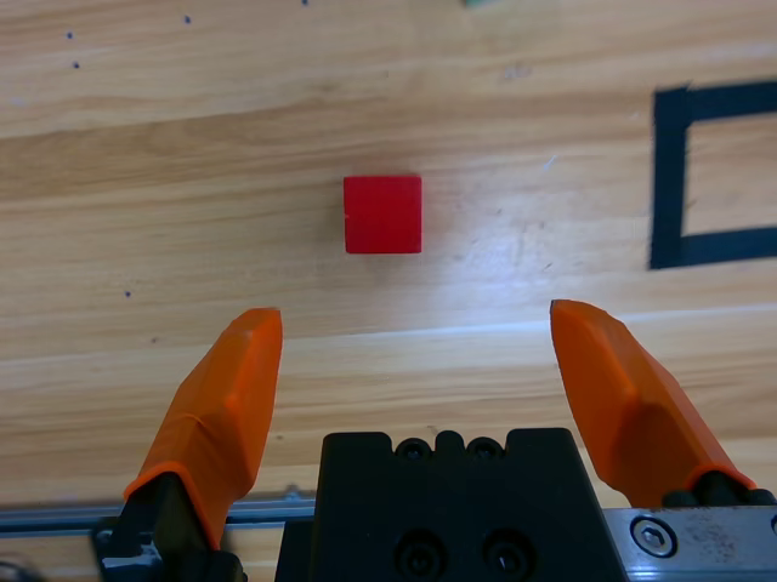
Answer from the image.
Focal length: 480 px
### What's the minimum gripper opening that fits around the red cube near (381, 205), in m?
0.039 m

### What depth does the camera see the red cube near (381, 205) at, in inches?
9.7 in

